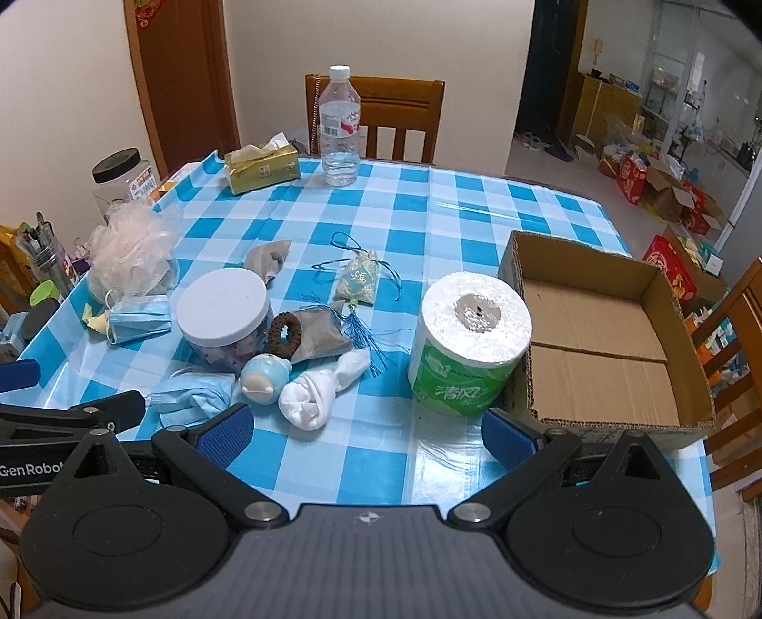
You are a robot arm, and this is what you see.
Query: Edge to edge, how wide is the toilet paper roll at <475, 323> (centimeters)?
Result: 8.8 cm.
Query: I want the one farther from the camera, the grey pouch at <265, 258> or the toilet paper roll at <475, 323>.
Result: The grey pouch.
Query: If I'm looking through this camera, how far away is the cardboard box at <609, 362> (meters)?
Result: 0.352 m.
